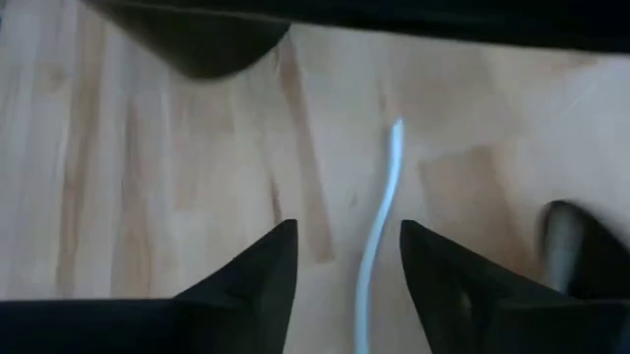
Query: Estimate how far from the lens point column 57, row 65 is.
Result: Approximately 9.8 in
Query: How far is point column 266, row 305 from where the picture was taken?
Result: Approximately 2.6 in
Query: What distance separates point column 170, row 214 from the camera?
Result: Approximately 6.9 in
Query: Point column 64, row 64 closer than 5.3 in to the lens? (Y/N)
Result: N
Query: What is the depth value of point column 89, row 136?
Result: Approximately 8.5 in
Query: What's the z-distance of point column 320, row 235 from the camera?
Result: Approximately 5.7 in
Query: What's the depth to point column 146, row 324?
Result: Approximately 1.4 in
